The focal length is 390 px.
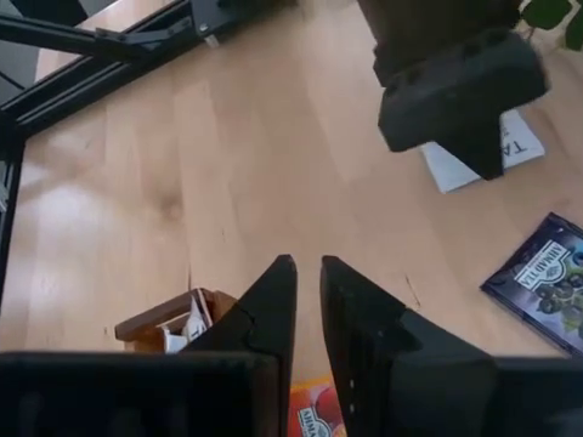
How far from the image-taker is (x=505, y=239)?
0.830 ft

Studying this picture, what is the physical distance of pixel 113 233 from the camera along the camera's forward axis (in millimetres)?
377

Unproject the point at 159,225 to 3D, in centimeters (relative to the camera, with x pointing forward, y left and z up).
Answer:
(36.0, 12.3, -0.6)

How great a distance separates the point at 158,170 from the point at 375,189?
22.0 cm

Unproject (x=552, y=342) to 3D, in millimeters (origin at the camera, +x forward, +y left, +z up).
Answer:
(223, -143, -69)

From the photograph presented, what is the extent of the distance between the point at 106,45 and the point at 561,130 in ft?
1.44

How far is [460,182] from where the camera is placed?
27.7cm

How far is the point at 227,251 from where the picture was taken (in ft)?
1.05

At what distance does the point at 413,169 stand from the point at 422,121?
152mm

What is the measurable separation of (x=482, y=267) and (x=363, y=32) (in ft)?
0.79

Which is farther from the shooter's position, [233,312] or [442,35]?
[442,35]

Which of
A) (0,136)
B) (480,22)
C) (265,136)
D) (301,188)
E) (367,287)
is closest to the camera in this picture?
(367,287)

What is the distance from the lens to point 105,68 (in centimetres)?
46.7

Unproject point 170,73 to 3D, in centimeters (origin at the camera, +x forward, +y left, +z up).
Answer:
(44.7, 14.1, 16.9)

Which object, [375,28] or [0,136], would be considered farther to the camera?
[0,136]

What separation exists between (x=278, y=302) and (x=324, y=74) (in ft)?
1.06

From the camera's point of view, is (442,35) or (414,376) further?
(442,35)

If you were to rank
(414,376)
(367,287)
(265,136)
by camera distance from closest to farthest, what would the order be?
1. (414,376)
2. (367,287)
3. (265,136)

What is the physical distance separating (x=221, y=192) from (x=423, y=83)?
0.754ft

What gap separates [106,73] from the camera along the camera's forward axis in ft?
1.53

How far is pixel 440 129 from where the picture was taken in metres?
0.15

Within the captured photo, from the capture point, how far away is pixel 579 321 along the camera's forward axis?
8.69 inches

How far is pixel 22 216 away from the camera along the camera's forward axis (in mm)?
441
